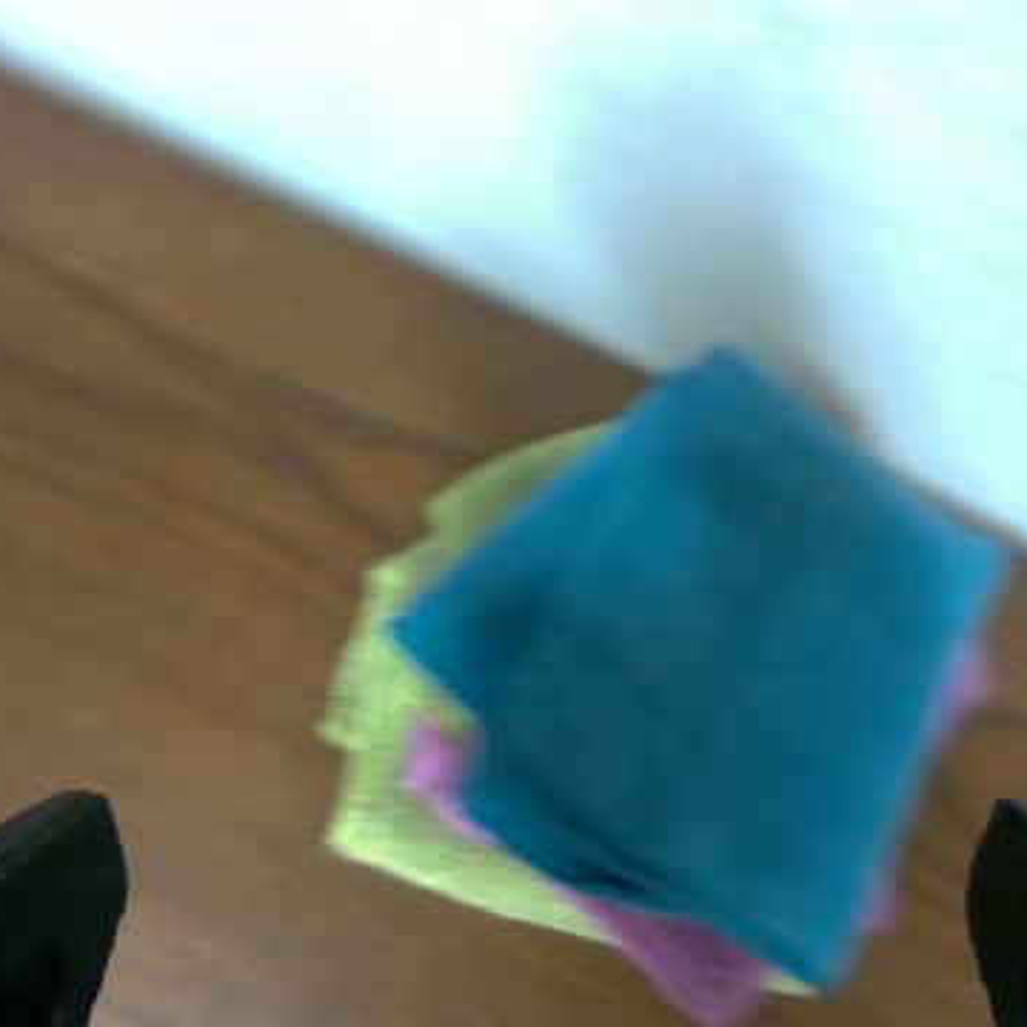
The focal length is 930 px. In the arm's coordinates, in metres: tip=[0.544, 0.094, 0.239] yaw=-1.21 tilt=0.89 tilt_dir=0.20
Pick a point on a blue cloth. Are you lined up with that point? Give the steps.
Blue cloth: pixel (691, 637)
Where the gripper would land, going straight down: (389, 901)
Gap right in the image: about 0.072 m
Gap up in the image: about 0.065 m
Image right, in the arm's axes = (cos(yaw), sin(yaw)) = (cos(-1.21), sin(-1.21)) = (0.353, -0.936)
Image up, in the arm's axes = (-sin(yaw), cos(yaw)) = (0.936, 0.353)
Move = gap right * image right + gap up * image up = 0.072 * (0.353, -0.936) + 0.065 * (0.936, 0.353) = (0.086, -0.044) m
New position = tip + move = (0.544, 0.094) + (0.086, -0.044) = (0.630, 0.050) m
Length of the move = sqrt(0.086^2 + (-0.044)^2) = 0.097 m
Lined up (within 0.02 m)? 0.097 >= 0.02, so no
